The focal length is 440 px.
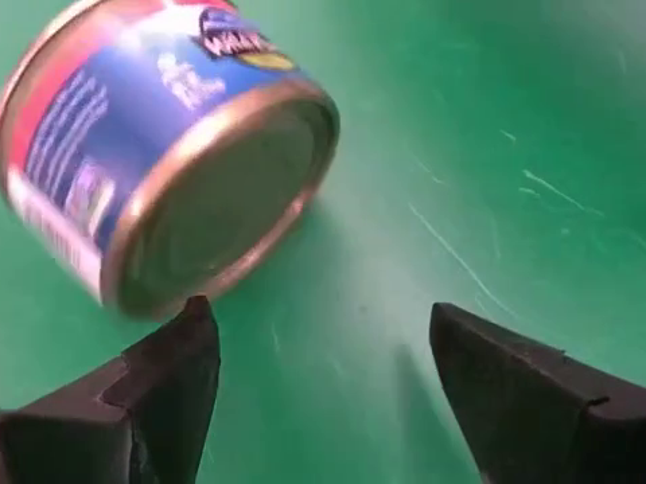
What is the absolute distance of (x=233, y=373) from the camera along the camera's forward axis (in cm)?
14.2

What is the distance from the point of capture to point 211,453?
0.133m

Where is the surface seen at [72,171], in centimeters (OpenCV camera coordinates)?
(-5.8, -1.6, 9.6)

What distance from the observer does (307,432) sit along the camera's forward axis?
0.134m

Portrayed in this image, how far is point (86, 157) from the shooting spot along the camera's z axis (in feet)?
0.310

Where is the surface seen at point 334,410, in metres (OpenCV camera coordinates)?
(0.003, 0.053, 0.136)

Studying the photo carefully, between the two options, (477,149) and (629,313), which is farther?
(477,149)

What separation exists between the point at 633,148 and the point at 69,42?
0.183m

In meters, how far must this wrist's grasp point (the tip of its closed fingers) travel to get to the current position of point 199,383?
0.037

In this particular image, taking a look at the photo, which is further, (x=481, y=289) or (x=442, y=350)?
(x=481, y=289)

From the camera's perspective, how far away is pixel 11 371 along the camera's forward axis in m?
0.146

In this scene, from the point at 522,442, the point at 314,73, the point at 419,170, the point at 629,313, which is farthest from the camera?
the point at 314,73

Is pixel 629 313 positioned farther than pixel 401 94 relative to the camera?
No

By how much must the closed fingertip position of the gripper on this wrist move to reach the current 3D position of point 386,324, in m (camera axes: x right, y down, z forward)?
(0.019, 0.008, 0.035)

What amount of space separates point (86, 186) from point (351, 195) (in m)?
0.095

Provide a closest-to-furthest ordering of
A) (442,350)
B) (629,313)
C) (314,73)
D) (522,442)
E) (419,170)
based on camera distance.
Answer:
(522,442), (442,350), (629,313), (419,170), (314,73)

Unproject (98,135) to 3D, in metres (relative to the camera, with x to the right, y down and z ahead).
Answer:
(-0.050, -0.024, 0.094)

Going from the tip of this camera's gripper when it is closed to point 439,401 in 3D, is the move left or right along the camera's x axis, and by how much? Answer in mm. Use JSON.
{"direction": "right", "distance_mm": 34}

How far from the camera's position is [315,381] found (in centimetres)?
13.9

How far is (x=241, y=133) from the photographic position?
9.9cm

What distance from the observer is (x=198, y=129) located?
0.092m

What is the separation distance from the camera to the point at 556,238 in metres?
0.153

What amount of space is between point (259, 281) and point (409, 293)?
0.052 meters

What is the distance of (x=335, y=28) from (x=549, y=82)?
92 mm

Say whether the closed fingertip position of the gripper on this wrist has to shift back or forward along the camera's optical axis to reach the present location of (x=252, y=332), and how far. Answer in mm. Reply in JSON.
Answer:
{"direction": "forward", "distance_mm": 37}

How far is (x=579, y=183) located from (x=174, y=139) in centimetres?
14.0

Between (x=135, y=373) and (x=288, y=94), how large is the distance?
71mm
